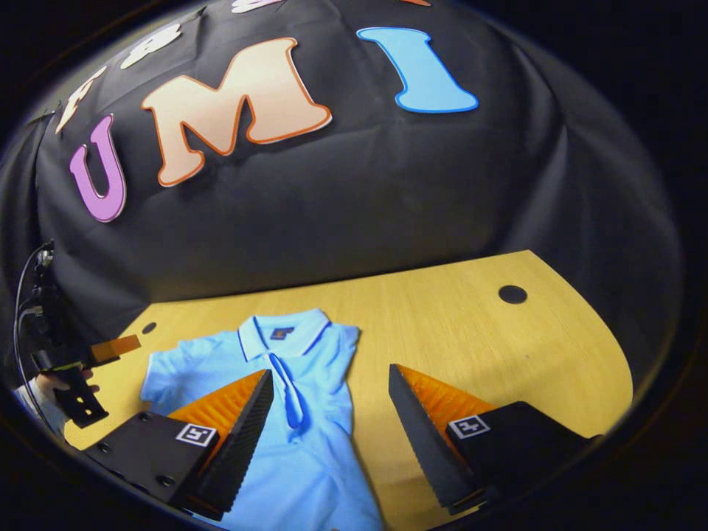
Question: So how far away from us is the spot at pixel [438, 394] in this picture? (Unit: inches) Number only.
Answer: 4.0

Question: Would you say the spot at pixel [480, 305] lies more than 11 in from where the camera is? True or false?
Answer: true

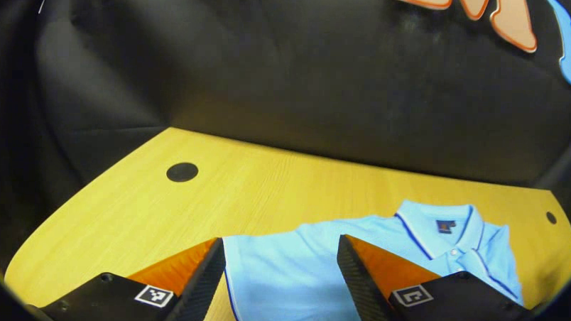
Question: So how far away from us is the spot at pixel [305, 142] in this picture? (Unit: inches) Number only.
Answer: 15.5

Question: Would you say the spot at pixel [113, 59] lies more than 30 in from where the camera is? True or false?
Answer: false

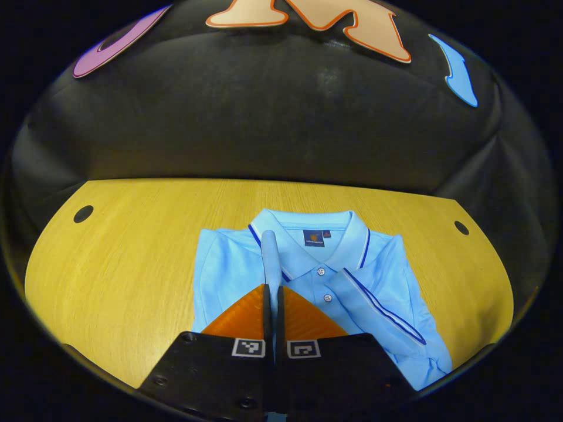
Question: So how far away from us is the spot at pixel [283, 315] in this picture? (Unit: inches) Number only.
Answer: 3.7

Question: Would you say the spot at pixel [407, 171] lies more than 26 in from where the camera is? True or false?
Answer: false

